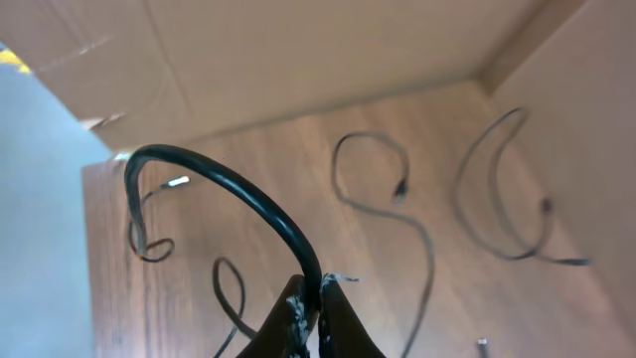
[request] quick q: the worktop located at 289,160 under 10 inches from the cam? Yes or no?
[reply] no
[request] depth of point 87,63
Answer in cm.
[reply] 38.4
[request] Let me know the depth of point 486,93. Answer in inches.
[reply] 27.7
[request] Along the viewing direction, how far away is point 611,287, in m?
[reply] 0.553
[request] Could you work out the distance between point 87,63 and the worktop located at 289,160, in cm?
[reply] 32.5
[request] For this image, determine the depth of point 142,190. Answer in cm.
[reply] 54.5
